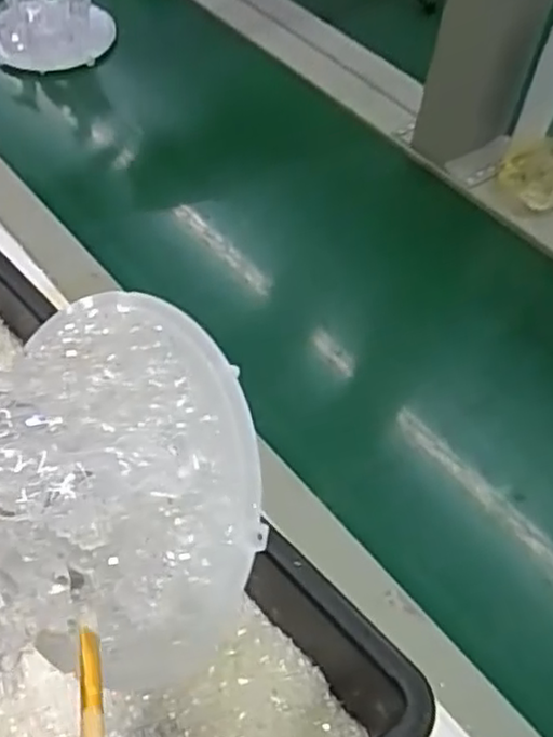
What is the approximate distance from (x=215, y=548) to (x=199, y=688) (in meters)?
0.188

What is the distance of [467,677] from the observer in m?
0.404

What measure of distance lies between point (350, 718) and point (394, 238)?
0.580 m

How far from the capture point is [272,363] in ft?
3.351

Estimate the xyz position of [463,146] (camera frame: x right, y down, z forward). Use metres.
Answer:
(0.164, -0.192, 0.743)

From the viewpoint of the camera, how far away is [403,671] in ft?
1.021

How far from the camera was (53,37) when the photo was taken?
80.0cm

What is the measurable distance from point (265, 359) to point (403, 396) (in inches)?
7.32

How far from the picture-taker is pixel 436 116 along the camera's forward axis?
729 millimetres

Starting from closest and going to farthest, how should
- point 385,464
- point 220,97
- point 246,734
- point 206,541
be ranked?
point 206,541 → point 246,734 → point 220,97 → point 385,464

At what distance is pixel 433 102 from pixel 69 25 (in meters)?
0.373

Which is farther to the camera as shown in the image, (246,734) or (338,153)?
(338,153)

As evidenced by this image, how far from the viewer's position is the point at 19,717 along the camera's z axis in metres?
0.329

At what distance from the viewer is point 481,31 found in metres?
0.681

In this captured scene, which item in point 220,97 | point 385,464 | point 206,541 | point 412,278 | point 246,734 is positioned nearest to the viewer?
point 206,541

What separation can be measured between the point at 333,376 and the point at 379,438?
0.105m

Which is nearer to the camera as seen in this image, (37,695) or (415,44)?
(37,695)

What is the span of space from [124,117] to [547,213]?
16.18 inches

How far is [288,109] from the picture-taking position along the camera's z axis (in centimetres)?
76.6

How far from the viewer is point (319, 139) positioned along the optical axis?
2.580ft

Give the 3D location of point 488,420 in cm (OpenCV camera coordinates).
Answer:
(25.0, 6.9, 93.5)

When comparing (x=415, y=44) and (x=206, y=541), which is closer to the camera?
(x=206, y=541)

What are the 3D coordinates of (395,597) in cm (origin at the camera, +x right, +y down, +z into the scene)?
(6.9, 13.4, 43.1)
